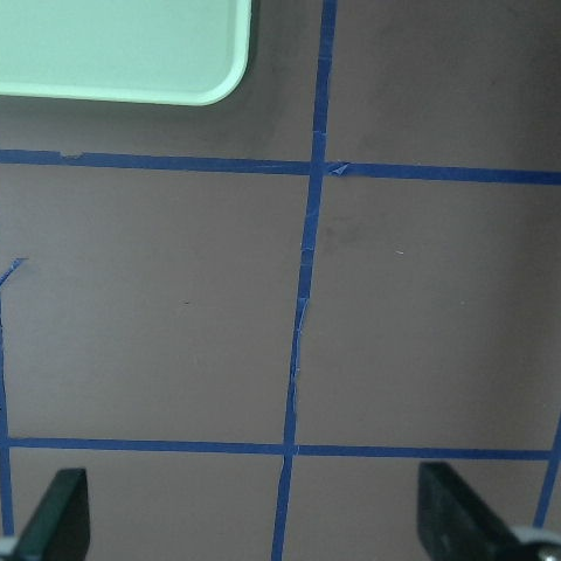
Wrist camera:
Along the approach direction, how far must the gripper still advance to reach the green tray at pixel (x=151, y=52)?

240 mm in the pointing direction.

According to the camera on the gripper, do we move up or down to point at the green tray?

Up, in its own frame.

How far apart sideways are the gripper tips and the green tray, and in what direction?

It comes to 55 mm to the left.

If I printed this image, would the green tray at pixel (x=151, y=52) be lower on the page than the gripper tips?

No.

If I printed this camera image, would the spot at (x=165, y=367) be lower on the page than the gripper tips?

No.

